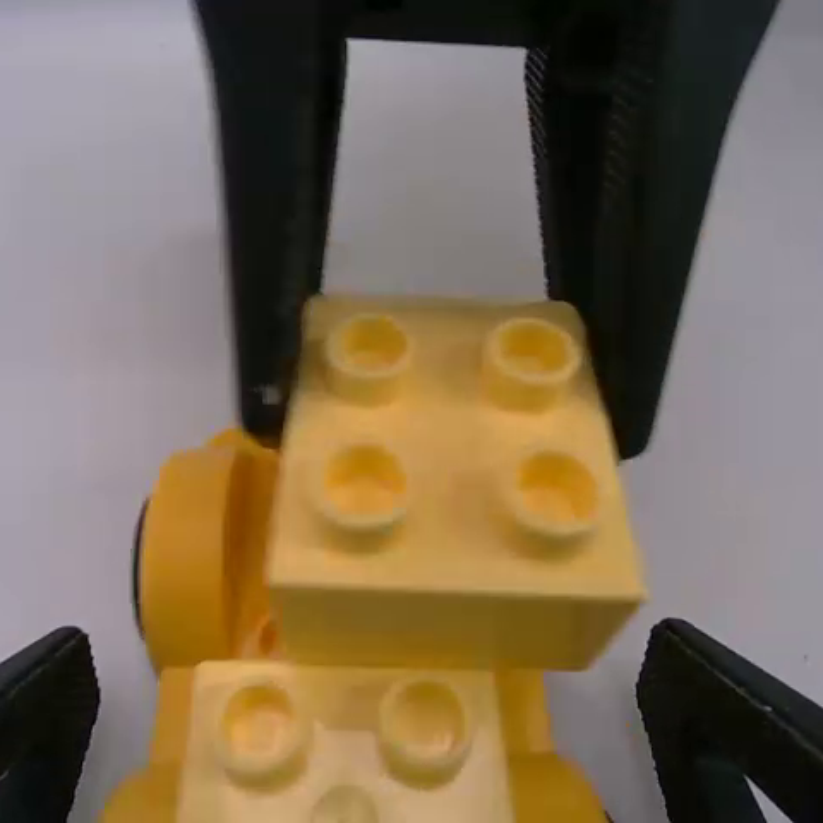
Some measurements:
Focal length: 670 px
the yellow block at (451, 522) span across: 3.3 cm.
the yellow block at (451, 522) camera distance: 6.1 cm.
